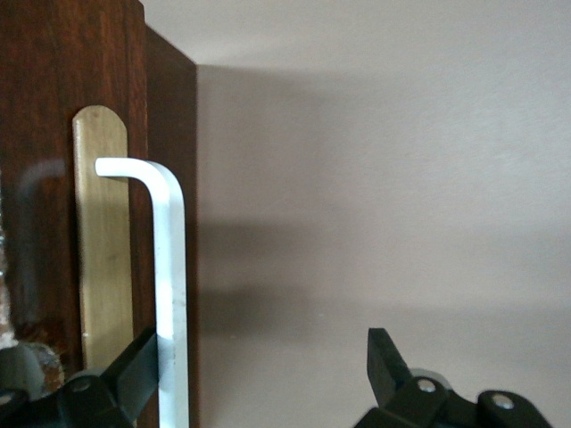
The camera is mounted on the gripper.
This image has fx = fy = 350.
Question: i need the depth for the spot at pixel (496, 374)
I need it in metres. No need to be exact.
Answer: 0.26

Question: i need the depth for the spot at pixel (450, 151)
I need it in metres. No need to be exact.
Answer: 0.26

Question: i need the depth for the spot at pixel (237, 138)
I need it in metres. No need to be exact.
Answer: 0.29

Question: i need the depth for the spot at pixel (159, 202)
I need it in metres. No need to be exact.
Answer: 0.13

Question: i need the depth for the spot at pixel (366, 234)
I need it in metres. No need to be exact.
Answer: 0.27

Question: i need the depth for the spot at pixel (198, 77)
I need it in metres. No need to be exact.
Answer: 0.29

